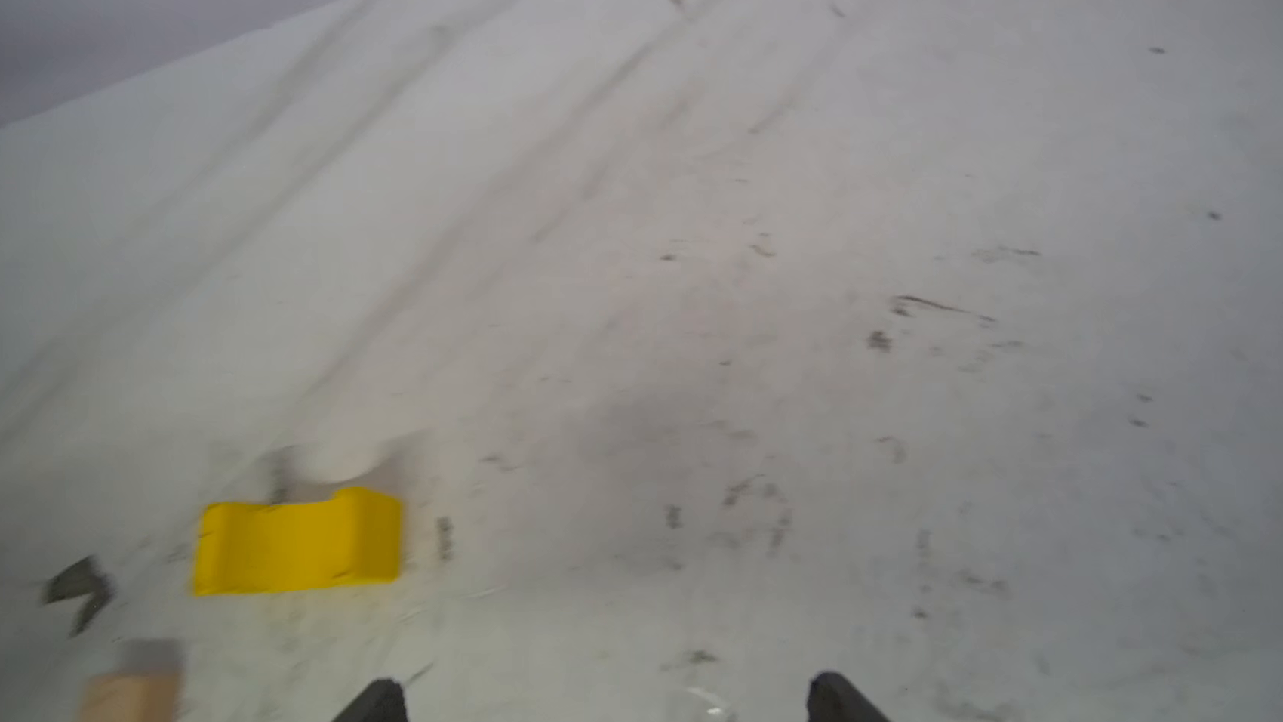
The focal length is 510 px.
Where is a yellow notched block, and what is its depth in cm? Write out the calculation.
Location: (296, 548)
Edge pixels: (293, 504), (301, 589)
Size in the image = sqrt((301 - 293)^2 + (589 - 504)^2) = 85 px
Physical size ≈ 2.8 cm
Distance = focal length * physical size / size in the image = 510 * 2.8 / 85 = 16.8 cm
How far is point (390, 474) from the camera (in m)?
0.198
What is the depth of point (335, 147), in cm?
25.5
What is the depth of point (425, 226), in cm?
23.2
